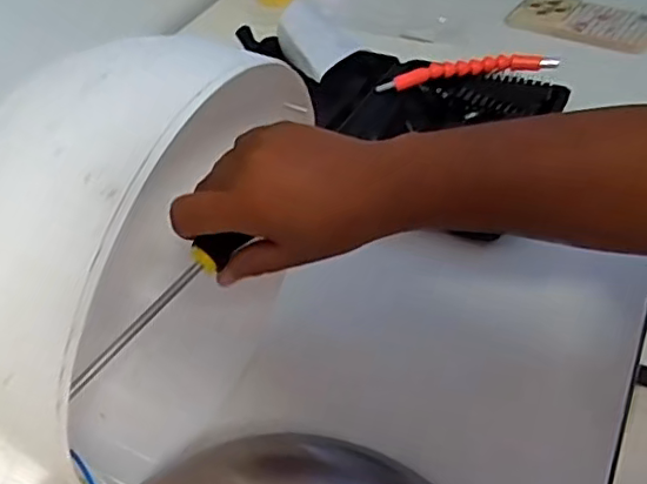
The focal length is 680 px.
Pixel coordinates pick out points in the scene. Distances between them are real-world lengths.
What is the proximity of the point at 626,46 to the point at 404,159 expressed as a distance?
0.557 metres

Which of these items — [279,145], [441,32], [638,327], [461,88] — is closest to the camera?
[279,145]

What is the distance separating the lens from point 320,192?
1.117 feet

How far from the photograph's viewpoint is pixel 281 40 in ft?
2.533

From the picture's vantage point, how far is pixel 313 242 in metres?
0.360

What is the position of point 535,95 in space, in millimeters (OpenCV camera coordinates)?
(203, -140, 654)

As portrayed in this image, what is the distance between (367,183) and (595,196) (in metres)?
0.123

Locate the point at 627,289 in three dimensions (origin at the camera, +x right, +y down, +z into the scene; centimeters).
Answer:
(21.9, 3.4, 49.4)

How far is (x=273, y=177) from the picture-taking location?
33.7cm

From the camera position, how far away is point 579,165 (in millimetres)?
354

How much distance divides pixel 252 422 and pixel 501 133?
254 millimetres

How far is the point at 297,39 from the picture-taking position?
0.740 metres

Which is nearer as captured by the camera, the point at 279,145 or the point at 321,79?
the point at 279,145

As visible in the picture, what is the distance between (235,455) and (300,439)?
0.119 feet

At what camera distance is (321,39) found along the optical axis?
0.734 metres

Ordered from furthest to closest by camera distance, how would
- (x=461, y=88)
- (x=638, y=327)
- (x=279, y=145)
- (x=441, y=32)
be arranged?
1. (x=441, y=32)
2. (x=461, y=88)
3. (x=638, y=327)
4. (x=279, y=145)

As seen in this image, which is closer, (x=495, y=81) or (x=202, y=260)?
(x=202, y=260)

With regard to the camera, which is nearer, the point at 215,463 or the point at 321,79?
the point at 215,463

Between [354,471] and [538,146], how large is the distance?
0.196 metres

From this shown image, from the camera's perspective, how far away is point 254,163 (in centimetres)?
34.3

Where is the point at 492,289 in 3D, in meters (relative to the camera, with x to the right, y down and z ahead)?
(0.127, 0.036, 0.514)

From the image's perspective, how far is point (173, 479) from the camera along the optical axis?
365 mm
